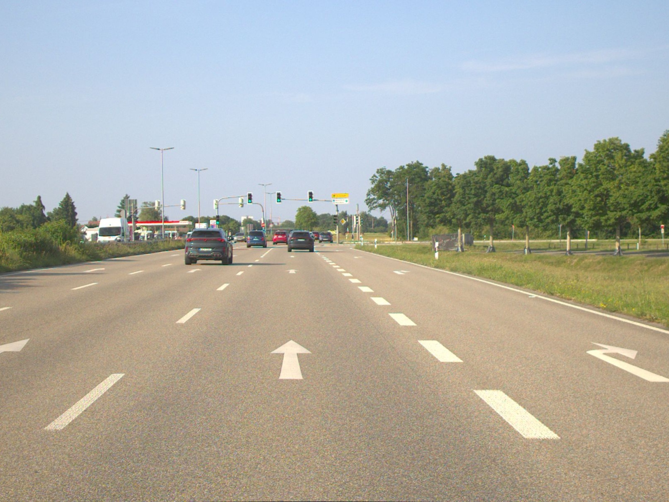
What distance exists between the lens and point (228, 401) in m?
12.7

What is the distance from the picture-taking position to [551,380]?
14576 millimetres

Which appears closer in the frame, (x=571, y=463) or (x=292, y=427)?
(x=571, y=463)

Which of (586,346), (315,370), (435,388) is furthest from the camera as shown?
(586,346)

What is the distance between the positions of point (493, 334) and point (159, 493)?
1276 cm

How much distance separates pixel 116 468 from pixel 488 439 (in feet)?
9.55

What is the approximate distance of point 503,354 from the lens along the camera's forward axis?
17.5m

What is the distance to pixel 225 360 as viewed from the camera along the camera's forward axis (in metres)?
16.5

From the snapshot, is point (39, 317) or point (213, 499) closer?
point (213, 499)

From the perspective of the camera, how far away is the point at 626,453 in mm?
9888

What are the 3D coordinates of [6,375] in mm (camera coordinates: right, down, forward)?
(-3335, 1260, 14496)

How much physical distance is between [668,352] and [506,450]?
8.57m

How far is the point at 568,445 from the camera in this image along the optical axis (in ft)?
33.6

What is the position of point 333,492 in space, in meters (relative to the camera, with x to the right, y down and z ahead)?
(-0.01, 1.39, 8.30)

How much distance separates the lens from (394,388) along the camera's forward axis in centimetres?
1382

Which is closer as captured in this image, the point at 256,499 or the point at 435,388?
the point at 256,499

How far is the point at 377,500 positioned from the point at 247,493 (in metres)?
0.77

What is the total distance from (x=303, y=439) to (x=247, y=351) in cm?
727

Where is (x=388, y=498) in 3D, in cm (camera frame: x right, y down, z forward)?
(31, 140, 819)

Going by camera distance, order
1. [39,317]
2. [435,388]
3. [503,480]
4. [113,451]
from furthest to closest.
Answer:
1. [39,317]
2. [435,388]
3. [113,451]
4. [503,480]

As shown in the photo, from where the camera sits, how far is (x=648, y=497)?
8210 millimetres

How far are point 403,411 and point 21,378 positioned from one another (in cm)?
437

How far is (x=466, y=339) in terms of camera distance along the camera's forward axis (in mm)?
19650
